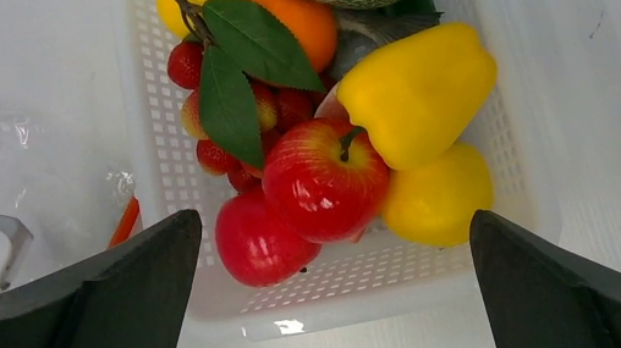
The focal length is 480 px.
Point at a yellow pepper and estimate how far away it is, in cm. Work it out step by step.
Position in the image: (419, 88)
Edges: (369, 134), (480, 41)
Span in the image = sqrt((480 - 369)^2 + (134 - 41)^2) = 145 px
Real span: about 8.4 cm
Depth = focal length * real span / span in the image = 480 * 8.4 / 145 = 27.8 cm
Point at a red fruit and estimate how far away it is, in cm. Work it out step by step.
Position in the image: (262, 252)
Edges: (221, 209), (292, 275)
Span in the image = sqrt((292 - 221)^2 + (275 - 209)^2) = 97 px
Real span: about 7.2 cm
Depth = focal length * real span / span in the image = 480 * 7.2 / 97 = 35.6 cm
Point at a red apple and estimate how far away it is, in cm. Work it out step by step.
Position in the image: (327, 176)
Edges: (287, 133), (367, 223)
Span in the image = sqrt((367 - 287)^2 + (223 - 133)^2) = 120 px
Real span: about 7.6 cm
Depth = focal length * real span / span in the image = 480 * 7.6 / 120 = 30.4 cm
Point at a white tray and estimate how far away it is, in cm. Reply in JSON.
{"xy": [384, 276], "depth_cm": 31.4}
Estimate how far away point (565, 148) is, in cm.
36.6
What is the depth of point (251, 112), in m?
0.305
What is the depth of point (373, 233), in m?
0.387
